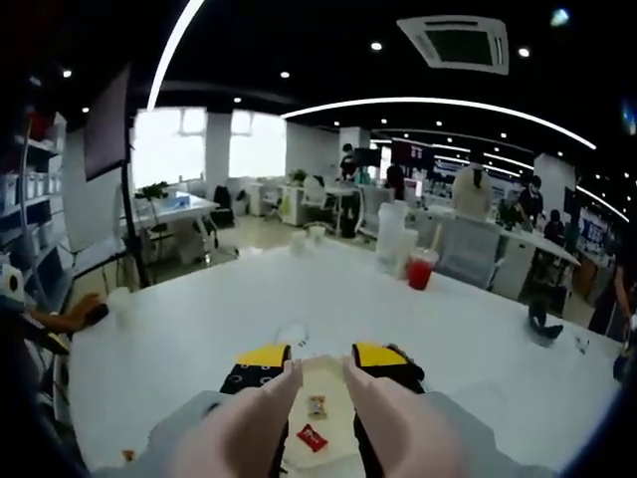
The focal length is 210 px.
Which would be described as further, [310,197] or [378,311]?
[310,197]

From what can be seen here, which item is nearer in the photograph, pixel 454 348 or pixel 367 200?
pixel 454 348

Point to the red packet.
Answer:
(312, 436)

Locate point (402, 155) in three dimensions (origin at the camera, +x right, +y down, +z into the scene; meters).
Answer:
(1.035, -1.174, 2.400)

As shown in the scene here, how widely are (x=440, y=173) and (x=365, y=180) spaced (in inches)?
148.05

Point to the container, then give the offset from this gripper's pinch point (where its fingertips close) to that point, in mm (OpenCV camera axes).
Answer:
(333,383), offset (9, 188, 191)

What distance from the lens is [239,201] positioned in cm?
464.3

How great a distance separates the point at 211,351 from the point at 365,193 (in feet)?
6.521

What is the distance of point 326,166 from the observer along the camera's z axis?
21.316 feet

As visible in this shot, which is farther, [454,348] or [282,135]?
[282,135]

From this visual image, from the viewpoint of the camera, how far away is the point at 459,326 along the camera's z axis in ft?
1.515

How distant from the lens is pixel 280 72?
2768 millimetres

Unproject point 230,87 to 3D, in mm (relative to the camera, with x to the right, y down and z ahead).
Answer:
(-1703, -2967, 2797)

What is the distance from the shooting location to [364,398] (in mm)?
70

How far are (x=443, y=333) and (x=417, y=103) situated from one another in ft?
16.330

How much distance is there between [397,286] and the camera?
668mm

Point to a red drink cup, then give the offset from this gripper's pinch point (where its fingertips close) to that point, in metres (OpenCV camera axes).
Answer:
(420, 269), offset (0.304, 0.017, 0.497)

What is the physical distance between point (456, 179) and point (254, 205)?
408.4cm

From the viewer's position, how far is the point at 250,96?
131.54 inches

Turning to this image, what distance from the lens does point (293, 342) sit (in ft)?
1.386
